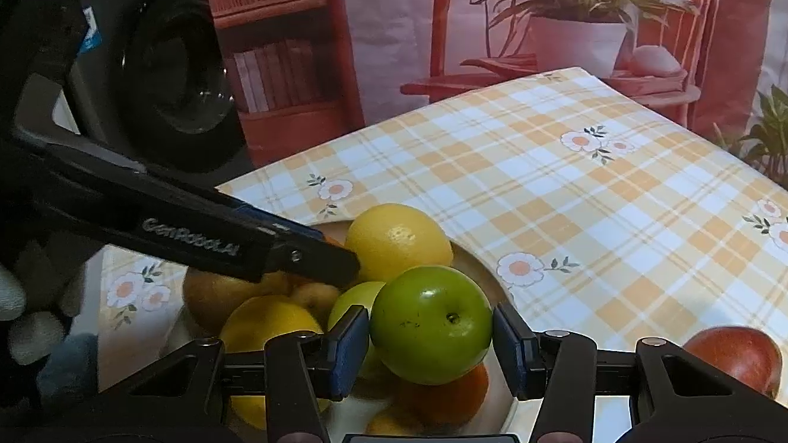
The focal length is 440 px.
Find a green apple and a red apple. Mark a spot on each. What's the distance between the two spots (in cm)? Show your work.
Green apple: pixel (432, 324), depth ~ 12.9 cm
Red apple: pixel (746, 354), depth ~ 14.6 cm
Difference in the image plane ~ 13.7 cm
Depth difference = 14.6 - 12.9 = 1.7 cm
Distance = sqrt(difference in the image plane**2 + depth difference**2) = sqrt(13.7**2 + 1.7**2) = 13.8 cm
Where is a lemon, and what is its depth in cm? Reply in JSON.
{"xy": [393, 239], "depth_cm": 23.0}
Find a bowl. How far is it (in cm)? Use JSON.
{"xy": [350, 415], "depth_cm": 20.0}
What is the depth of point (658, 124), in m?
0.427
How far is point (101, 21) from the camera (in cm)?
61.6
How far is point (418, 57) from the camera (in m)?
0.596
